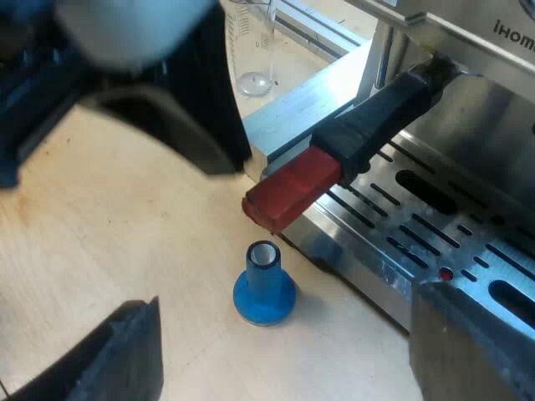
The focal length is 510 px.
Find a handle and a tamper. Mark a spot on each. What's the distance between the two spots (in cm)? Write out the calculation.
Handle: at (377, 117), depth ≈ 26.1 cm
Tamper: at (264, 291), depth ≈ 38.1 cm
Offset across the image ≈ 12.4 cm
Depth offset = 38.1 - 26.1 = 12.0 cm
Distance = √(offset across the image² + depth offset²) = √(12.4² + 12.0²) = 17.3 cm
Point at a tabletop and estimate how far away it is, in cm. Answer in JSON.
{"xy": [125, 243], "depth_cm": 45.0}
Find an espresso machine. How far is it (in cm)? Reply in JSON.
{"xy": [481, 142], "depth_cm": 40.1}
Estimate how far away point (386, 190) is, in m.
0.41
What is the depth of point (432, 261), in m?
0.37
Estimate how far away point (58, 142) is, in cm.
52.4
